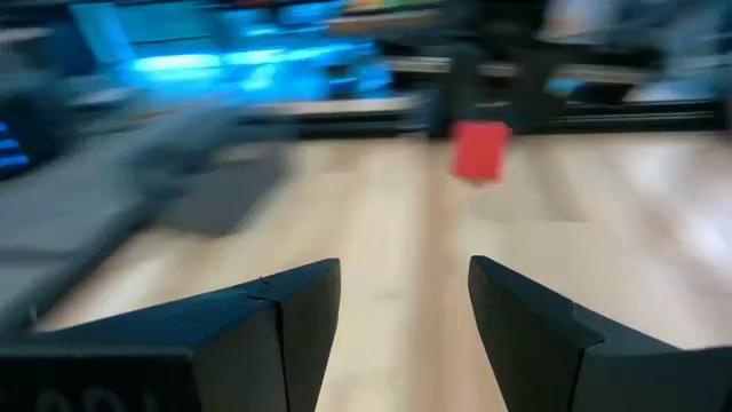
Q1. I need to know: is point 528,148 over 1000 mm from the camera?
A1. No

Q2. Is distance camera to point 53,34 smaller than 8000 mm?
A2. Yes

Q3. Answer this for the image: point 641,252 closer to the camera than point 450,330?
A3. No

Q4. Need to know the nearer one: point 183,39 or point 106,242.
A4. Between point 183,39 and point 106,242, the one that comes first in depth is point 106,242.

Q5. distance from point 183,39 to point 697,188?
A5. The distance separating point 183,39 and point 697,188 is roughly 5111 mm.

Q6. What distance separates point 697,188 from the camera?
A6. In this image, the depth of point 697,188 is roughly 406 mm.

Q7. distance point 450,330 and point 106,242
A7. The Euclidean distance from point 450,330 to point 106,242 measures 373 mm.

